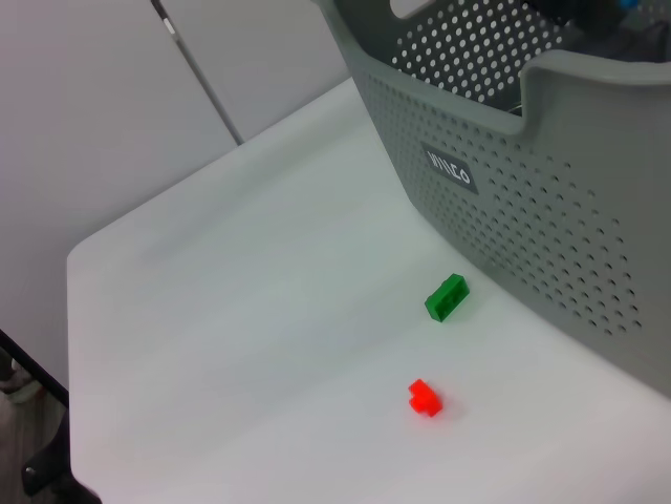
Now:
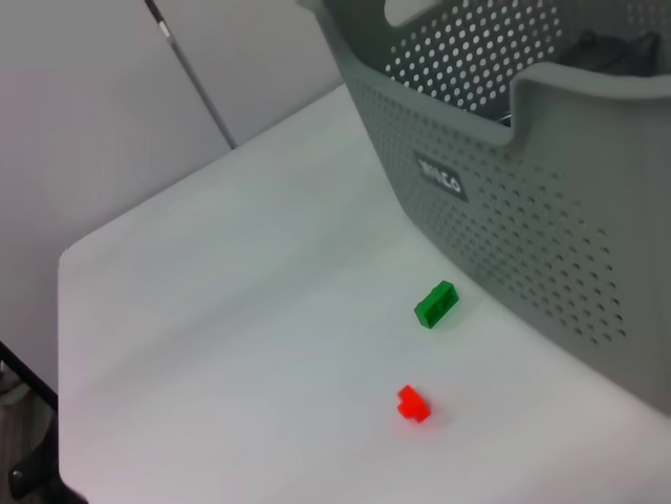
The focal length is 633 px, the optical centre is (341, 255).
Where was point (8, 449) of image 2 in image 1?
[21, 447]
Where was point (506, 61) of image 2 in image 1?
[514, 52]
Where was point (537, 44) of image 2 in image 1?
[545, 35]
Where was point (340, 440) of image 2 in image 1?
[352, 435]
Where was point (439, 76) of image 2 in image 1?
[446, 68]
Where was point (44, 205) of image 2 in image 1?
[52, 203]
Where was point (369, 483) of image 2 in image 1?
[382, 478]
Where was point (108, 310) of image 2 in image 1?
[118, 307]
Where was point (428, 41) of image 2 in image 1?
[434, 33]
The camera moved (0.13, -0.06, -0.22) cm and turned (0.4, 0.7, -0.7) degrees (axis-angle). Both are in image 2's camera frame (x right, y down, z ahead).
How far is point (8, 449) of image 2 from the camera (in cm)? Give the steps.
In image 1: (21, 447)
Lens distortion: small
With the camera's turn undone = (21, 447) rotated by (-0.4, -0.7, 0.7) degrees = (8, 449)
Disparity in x = 8 − 8 = 0 px, too small to triangulate
Estimated depth ≈ 177.5 cm
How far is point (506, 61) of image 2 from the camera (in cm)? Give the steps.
In image 1: (514, 52)
Lens distortion: small
With the camera's turn undone = (514, 52) rotated by (-0.4, -0.7, 0.7) degrees = (508, 60)
Disparity in x = 508 − 506 = 2 px, too small to triangulate
Estimated depth ≈ 55.9 cm
